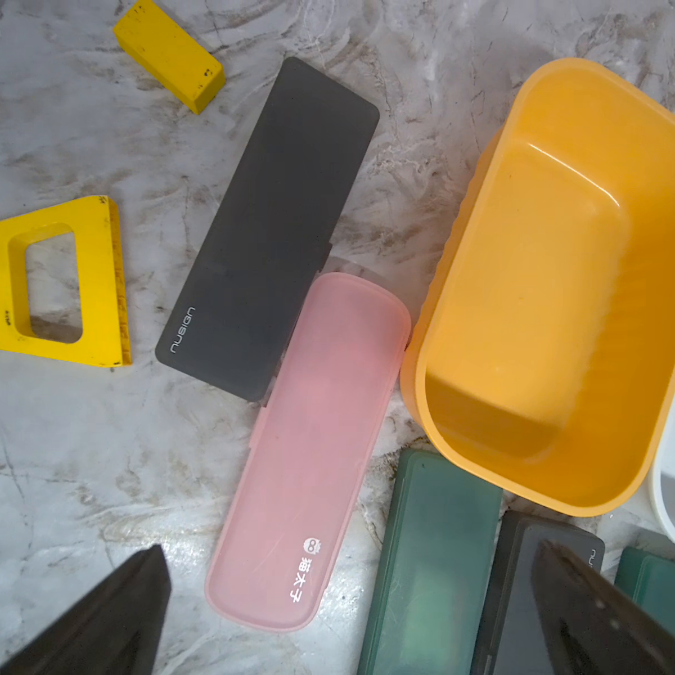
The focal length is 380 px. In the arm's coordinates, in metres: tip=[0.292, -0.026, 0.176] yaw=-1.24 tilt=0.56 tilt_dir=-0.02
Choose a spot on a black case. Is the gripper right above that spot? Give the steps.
Black case: at (264, 251)
Going straight down, the gripper lands at: (301, 446)
Gap right in the picture ~ -0.023 m
Gap up in the picture ~ 0.114 m
Picture right, in the arm's axes = (cos(yaw), sin(yaw)) = (cos(-1.24), sin(-1.24)) = (0.325, -0.946)
Picture up, in the arm's axes = (-sin(yaw), cos(yaw)) = (0.946, 0.325)
Move = gap right * picture right + gap up * picture up = -0.023 * (0.325, -0.946) + 0.114 * (0.946, 0.325) = (0.100, 0.059) m
Target = tip + move = (0.292, -0.026) + (0.100, 0.059) = (0.392, 0.033) m
Distance to move = sqrt(0.100**2 + 0.059**2) = 0.116 m
Lined up (within 0.02 m)? 0.116 >= 0.02, so no
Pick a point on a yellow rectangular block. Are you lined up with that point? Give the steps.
Yellow rectangular block: at (152, 38)
Going straight down, the gripper lands at: (301, 446)
Gap right in the picture ~ -0.092 m
Gap up in the picture ~ 0.237 m
Picture right, in the arm's axes = (cos(yaw), sin(yaw)) = (cos(-1.24), sin(-1.24)) = (0.325, -0.946)
Picture up, in the arm's axes = (-sin(yaw), cos(yaw)) = (0.946, 0.325)
Move = gap right * picture right + gap up * picture up = -0.092 * (0.325, -0.946) + 0.237 * (0.946, 0.325) = (0.194, 0.164) m
Target = tip + move = (0.292, -0.026) + (0.194, 0.164) = (0.486, 0.138) m
Distance to move = sqrt(0.194**2 + 0.164**2) = 0.254 m
Lined up (within 0.02 m)? 0.254 >= 0.02, so no
